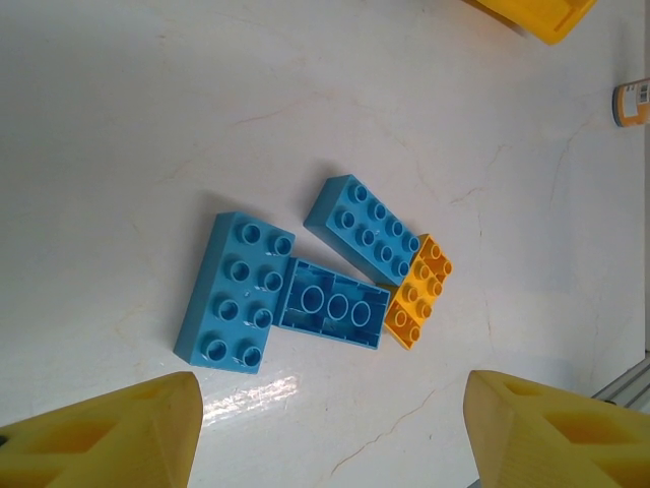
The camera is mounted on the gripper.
> A curtain drawn across the picture starting from the left side would cover which first, the long light blue brick at pixel (364, 229) or the large light blue brick at pixel (231, 295)?
The large light blue brick
> If the large light blue brick at pixel (231, 295) and the overturned light blue brick at pixel (332, 303) exchange spots in this image, where does the overturned light blue brick at pixel (332, 303) sit relative to the large light blue brick at pixel (231, 295), right or left?
Left
